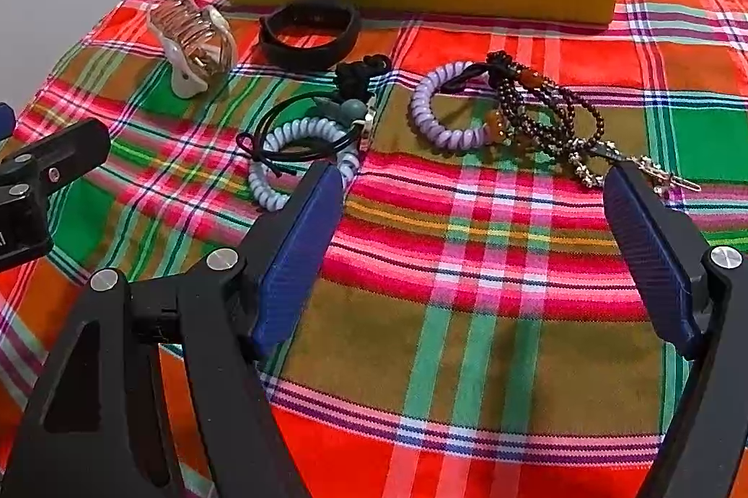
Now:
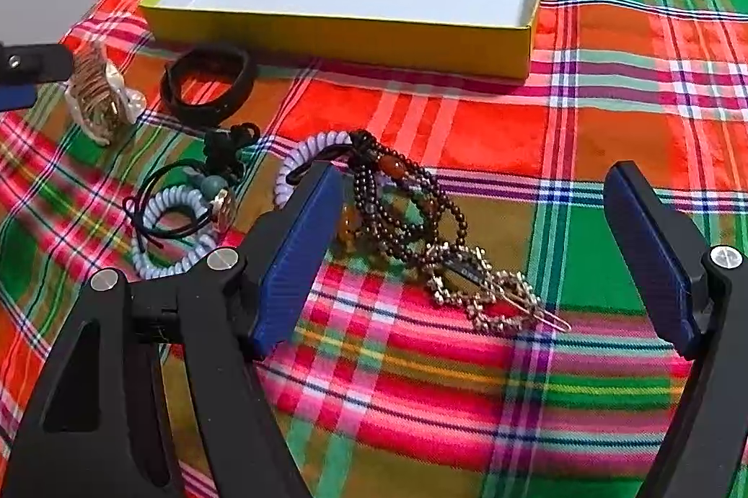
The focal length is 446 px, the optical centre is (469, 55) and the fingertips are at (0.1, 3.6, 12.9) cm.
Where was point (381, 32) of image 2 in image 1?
out of view
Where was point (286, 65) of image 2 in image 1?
[389, 18]
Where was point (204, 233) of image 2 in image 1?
[347, 153]
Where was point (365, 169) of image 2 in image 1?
[508, 81]
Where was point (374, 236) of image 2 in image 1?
[527, 133]
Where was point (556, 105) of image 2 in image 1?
[639, 41]
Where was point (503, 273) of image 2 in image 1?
[633, 158]
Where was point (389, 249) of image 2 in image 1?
[540, 144]
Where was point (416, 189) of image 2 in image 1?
[551, 97]
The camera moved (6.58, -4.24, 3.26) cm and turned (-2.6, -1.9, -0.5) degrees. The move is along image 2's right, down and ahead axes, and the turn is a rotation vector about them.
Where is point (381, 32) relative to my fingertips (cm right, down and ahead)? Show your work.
In image 1: out of view, so can't triangulate
Estimated depth ≈ 22.3 cm
Right of the camera = (x - centre x) · depth / focal length = (381 - 469) · 22.3 / 446 = -4.4 cm
Down from the camera = (y - centre y) · depth / focal length = (32 - 55) · 22.3 / 446 = -1.1 cm
Offset = (right, down, depth) - fingertips = (-4.4, -1.1, 22.3) - (0.1, 3.6, 12.9) = (-4.5, -4.7, 9.4) cm
Is that point where the fingertips would close? no
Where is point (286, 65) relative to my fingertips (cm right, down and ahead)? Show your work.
In image 1: (389, 18)
Lens distortion: too large to triangulate
Estimated depth ≈ 24.4 cm
Right of the camera ≈ -10.6 cm
Down from the camera ≈ 0.6 cm
Offset = (right, down, depth) - fingertips = (-10.6, 0.6, 24.4) - (0.1, 3.6, 12.9) = (-10.7, -3.0, 11.5) cm
Is that point where the fingertips would close? no
